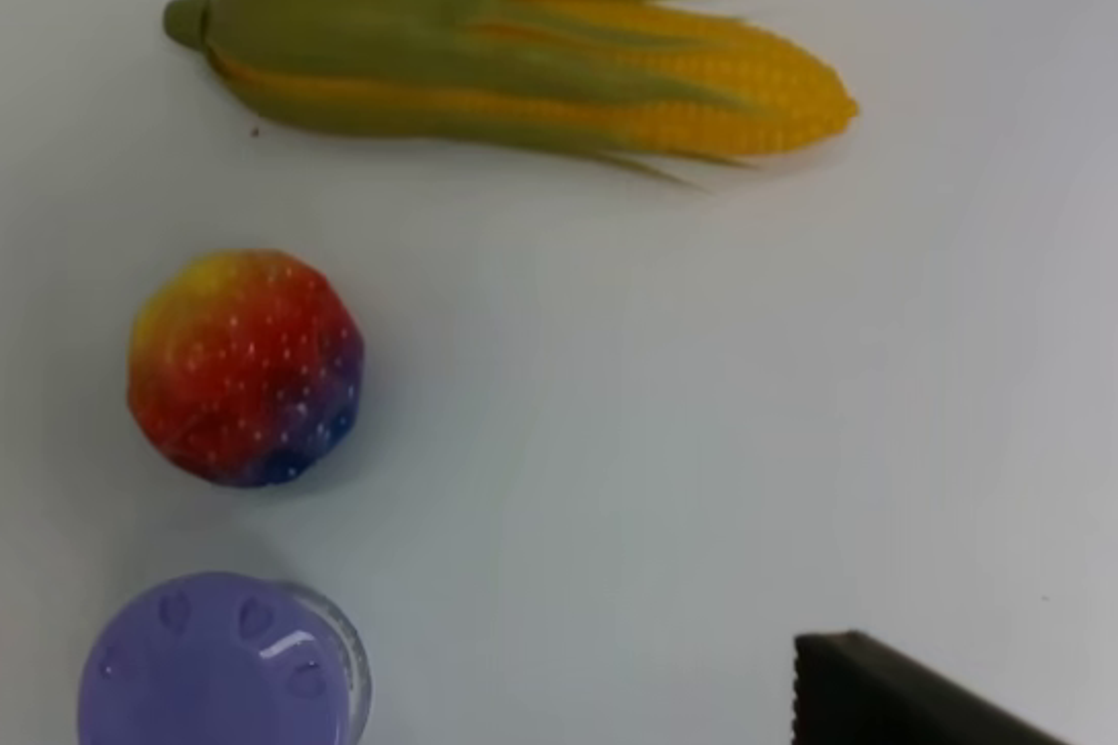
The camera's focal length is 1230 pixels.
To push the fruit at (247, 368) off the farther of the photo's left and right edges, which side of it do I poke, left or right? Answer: left
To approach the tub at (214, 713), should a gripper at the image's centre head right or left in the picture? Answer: left
